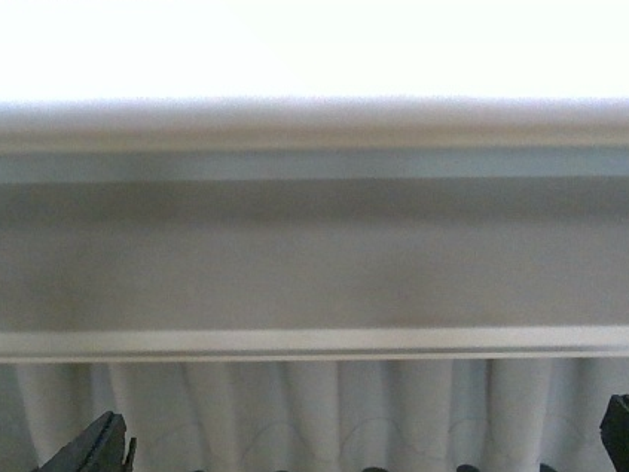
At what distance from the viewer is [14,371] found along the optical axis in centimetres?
74.1

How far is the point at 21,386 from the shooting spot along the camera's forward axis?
2.307 ft

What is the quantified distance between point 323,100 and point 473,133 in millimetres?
65

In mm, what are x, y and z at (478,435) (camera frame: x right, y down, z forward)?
(230, 281, 821)

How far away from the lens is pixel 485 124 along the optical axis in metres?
0.25

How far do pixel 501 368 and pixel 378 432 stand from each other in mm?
203

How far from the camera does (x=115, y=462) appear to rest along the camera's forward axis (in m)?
0.09

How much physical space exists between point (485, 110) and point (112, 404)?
0.66 meters

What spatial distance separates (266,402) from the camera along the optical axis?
2.526 ft

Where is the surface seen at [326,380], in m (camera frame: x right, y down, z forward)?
(0.014, 0.179, 0.723)

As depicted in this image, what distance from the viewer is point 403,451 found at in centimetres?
82.4

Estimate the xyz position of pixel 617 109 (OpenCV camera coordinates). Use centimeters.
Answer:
(12.6, -5.2, 25.3)

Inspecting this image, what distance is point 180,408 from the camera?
78.2cm

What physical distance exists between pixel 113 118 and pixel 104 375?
1.871 feet

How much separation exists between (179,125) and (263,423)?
2.005 ft

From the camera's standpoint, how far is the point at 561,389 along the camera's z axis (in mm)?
775

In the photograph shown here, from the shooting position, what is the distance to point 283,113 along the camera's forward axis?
0.25 m
